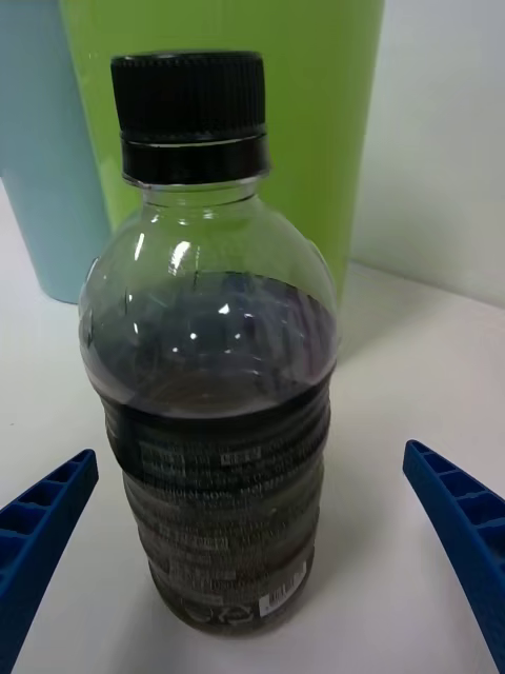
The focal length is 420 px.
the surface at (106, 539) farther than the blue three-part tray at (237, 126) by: blue three-part tray not found
bottle position in the image: (216, 369)
